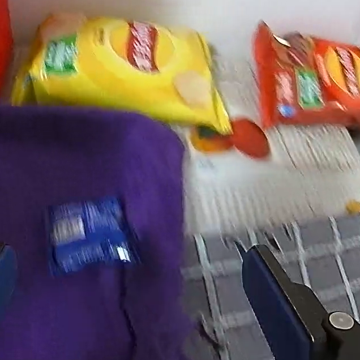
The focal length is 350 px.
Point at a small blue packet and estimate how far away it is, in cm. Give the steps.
Location: (92, 235)
Opposite edges: (50, 241), (129, 229)
Apparent size = sqrt((129 - 50)^2 + (241 - 229)^2) = 80 px
True size ≈ 5.2 cm
Depth = focal length * true size / apparent size = 350 * 5.2 / 80 = 22.8 cm
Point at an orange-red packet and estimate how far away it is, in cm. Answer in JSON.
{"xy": [321, 82], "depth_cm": 32.9}
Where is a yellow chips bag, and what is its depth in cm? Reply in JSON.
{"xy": [123, 71], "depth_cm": 28.6}
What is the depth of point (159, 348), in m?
0.167
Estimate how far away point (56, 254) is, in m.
0.214
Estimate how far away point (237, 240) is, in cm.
24.3
